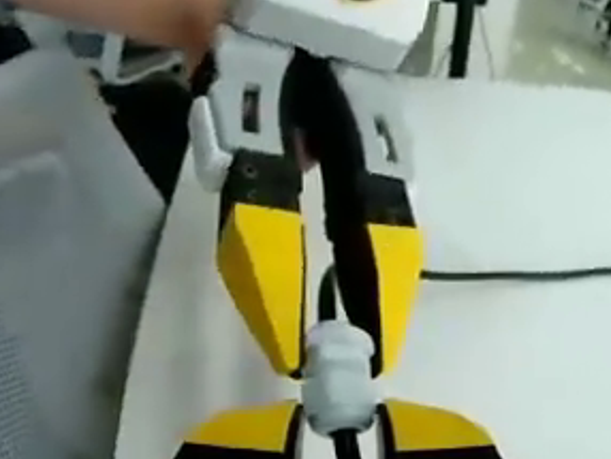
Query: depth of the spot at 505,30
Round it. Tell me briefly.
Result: Somewhere near 1.83 m.
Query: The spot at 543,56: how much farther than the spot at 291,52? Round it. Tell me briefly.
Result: 3.06 m farther.
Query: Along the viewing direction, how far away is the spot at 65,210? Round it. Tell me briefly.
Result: Roughly 0.27 m from the viewpoint.
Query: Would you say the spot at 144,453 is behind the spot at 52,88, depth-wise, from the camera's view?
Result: No.
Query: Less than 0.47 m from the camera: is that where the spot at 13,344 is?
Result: Yes.
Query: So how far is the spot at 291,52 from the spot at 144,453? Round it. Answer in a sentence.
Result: My estimate is 0.21 m.
